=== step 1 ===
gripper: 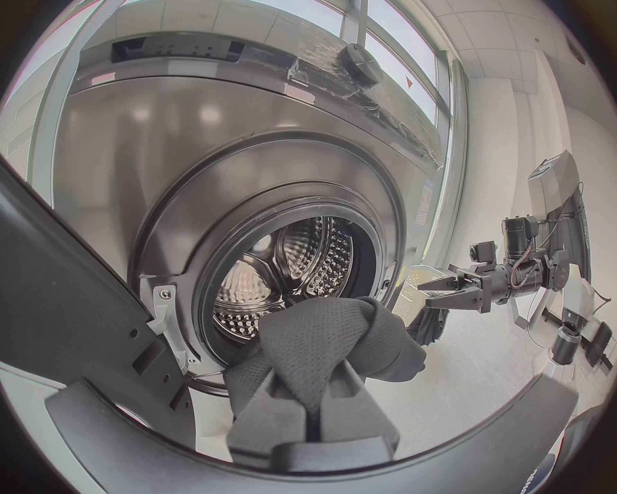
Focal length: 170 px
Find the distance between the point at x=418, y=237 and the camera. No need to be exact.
35 cm.

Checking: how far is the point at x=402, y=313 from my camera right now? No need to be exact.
65 cm.

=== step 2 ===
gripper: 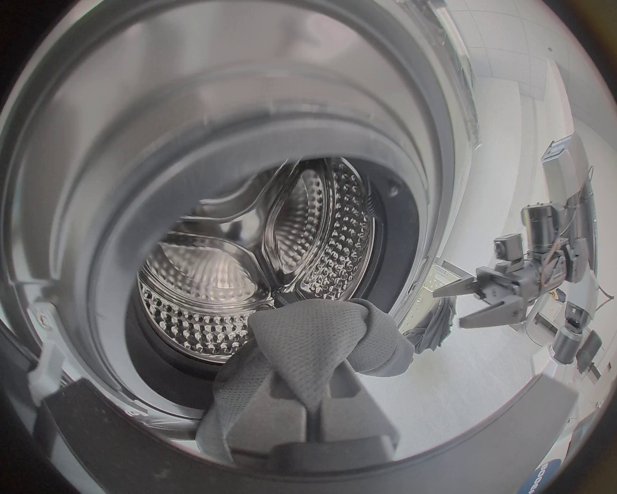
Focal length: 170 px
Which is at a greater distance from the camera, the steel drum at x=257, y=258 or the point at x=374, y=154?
The steel drum at x=257, y=258.

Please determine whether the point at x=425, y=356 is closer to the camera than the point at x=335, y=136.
No.

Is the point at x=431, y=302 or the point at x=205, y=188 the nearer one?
The point at x=205, y=188.

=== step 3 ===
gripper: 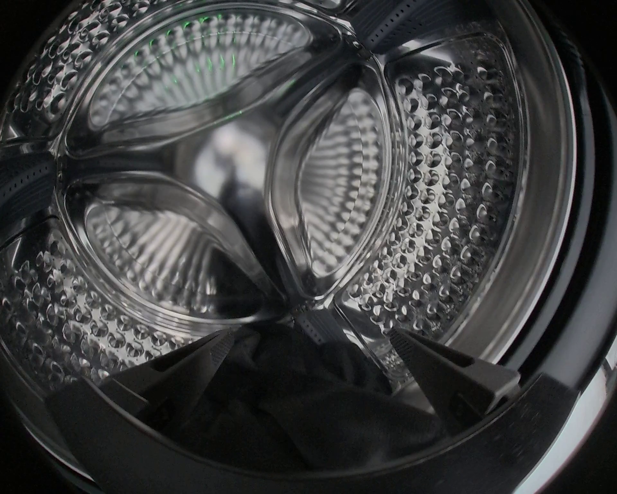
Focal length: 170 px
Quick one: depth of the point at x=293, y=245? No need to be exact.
22 cm.

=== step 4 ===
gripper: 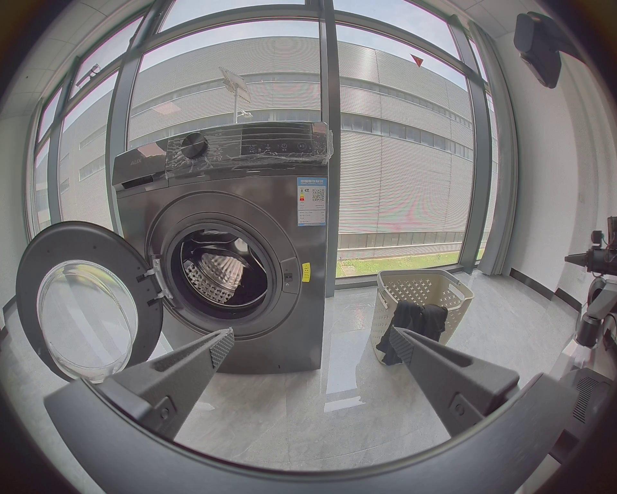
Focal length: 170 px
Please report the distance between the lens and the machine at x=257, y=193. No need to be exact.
35 cm.

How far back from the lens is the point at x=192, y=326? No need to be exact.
45 cm.

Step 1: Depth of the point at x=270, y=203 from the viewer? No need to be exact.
16 cm.

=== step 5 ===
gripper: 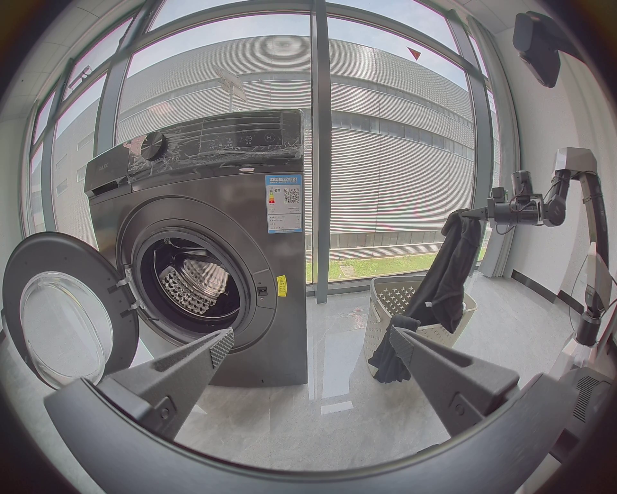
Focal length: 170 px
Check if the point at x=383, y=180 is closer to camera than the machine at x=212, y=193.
No.

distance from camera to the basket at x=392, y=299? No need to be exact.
66 cm.

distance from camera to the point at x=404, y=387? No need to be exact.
48 cm.

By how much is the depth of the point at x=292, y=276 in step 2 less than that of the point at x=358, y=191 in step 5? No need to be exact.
49 cm.

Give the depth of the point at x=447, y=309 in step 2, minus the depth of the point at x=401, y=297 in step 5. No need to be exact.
-21 cm.

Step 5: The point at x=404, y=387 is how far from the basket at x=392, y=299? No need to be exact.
37 cm.

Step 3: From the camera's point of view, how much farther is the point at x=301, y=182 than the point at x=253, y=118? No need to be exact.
6 cm.

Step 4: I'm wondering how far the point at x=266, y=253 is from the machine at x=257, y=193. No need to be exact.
15 cm.

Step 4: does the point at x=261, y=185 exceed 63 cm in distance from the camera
No.

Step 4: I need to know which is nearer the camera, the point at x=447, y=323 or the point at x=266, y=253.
The point at x=266, y=253.

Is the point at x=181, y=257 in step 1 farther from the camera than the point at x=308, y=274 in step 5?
No.

